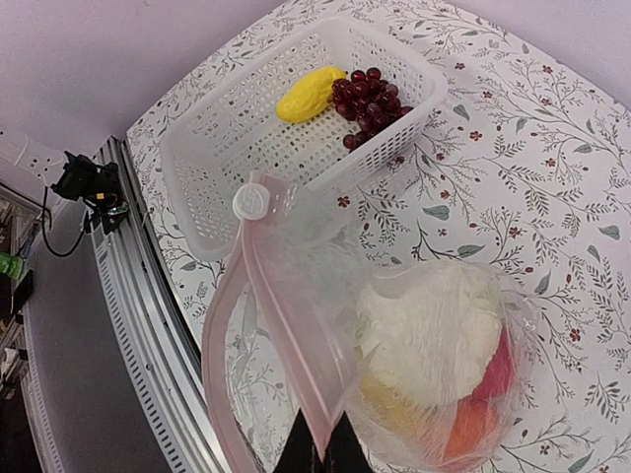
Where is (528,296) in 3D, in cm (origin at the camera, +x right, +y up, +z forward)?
(23.1, -6.7, 31.2)

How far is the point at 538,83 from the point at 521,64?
0.157 ft

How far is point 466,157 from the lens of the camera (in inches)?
15.57

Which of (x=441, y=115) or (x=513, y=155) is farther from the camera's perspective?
(x=441, y=115)

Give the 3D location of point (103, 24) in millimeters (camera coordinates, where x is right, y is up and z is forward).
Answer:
(-470, 462, 535)

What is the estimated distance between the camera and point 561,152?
34.9 cm

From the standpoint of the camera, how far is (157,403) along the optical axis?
1.368 ft

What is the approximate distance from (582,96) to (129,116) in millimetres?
962

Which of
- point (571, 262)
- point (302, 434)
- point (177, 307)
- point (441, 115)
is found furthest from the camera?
point (177, 307)

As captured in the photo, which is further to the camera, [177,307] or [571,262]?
[177,307]

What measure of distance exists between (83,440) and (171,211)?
0.478 meters

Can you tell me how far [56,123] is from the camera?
0.621 meters

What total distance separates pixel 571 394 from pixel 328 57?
1.873 ft

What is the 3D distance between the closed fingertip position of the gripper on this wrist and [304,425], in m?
0.021

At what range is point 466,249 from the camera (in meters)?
0.356

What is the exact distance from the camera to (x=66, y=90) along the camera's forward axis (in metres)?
0.585

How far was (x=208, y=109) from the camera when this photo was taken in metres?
0.470

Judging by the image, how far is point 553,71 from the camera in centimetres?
39.1

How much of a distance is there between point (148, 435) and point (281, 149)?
488 millimetres

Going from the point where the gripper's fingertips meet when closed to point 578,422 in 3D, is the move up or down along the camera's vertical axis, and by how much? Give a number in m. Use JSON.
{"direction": "down", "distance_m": 0.146}

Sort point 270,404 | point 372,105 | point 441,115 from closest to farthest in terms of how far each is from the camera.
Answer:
1. point 270,404
2. point 372,105
3. point 441,115

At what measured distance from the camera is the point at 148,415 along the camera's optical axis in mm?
414

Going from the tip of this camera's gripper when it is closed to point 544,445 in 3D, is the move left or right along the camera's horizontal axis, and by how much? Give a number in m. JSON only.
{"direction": "right", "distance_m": 0.236}

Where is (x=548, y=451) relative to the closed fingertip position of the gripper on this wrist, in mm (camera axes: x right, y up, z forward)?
(241, -175, 148)

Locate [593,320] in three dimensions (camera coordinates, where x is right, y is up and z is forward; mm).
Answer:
(302, -95, 273)

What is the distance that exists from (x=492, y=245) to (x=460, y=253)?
0.127 feet
